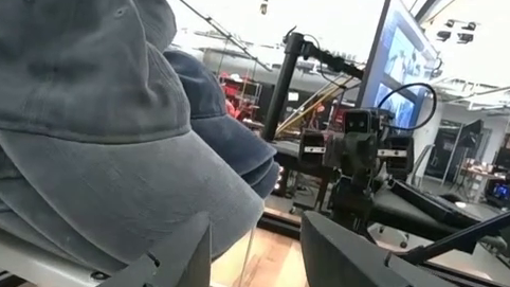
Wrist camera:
I need the approach-axis distance from the fingertips to the hat near (48,68).
4.1 in
In the image from the wrist camera, what shift lines the gripper up on the hat near (48,68)?
4.4 in to the left, then 1.6 in up
